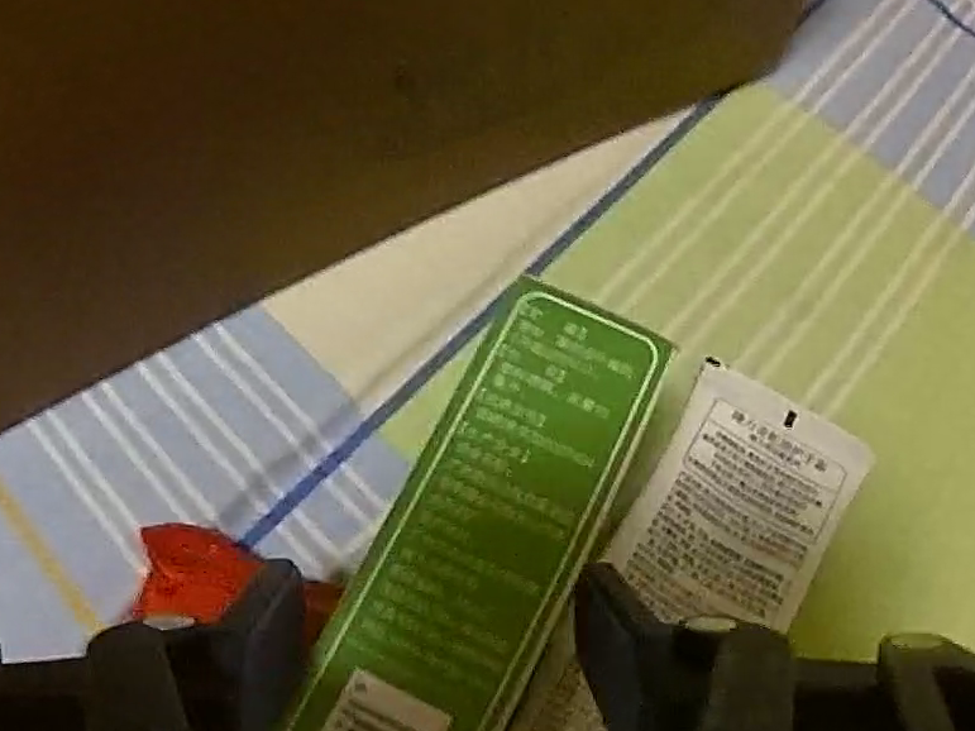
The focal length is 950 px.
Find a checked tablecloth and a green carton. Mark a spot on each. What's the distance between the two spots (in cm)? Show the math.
Checked tablecloth: pixel (911, 311), depth ≈ 21.6 cm
Green carton: pixel (468, 564), depth ≈ 13.9 cm
Gap across the image ≈ 12.1 cm
Depth gap = 21.6 - 13.9 = 7.7 cm
Total distance = sqrt(gap across the image^2 + depth gap^2) = sqrt(12.1^2 + 7.7^2) = 14.3 cm
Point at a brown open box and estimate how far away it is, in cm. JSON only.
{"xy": [215, 84], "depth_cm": 14.7}
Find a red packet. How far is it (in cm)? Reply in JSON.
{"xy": [190, 564], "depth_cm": 17.9}
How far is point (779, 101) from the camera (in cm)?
24.3
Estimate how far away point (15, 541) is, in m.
0.193
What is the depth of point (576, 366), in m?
0.152
